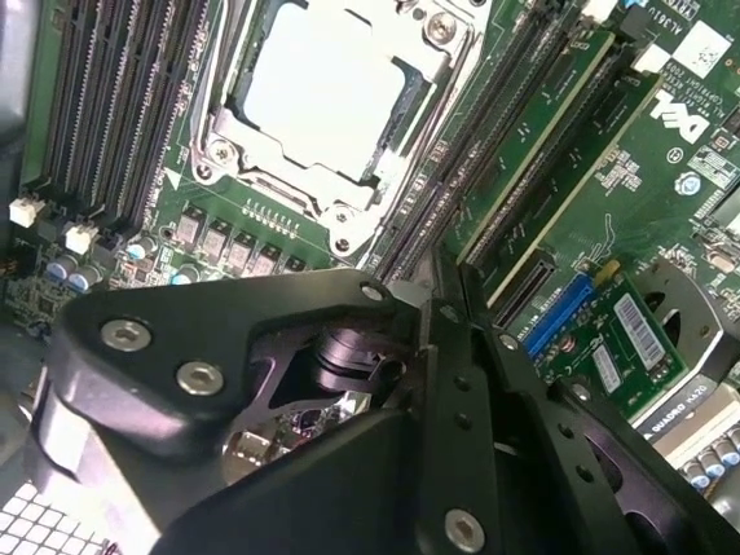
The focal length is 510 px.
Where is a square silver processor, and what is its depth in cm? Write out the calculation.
Location: (334, 109)
Endpoints: (242, 36), (433, 139)
Span in pixels = √((433 − 242)² + (139 − 36)²) = 217 px
Physical span ≈ 6.7 cm
Depth = focal length × physical span ÷ span in pixels = 510 × 6.7 ÷ 217 = 15.7 cm
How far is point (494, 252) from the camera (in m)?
0.18
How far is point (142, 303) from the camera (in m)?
0.08
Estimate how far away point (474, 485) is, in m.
0.07
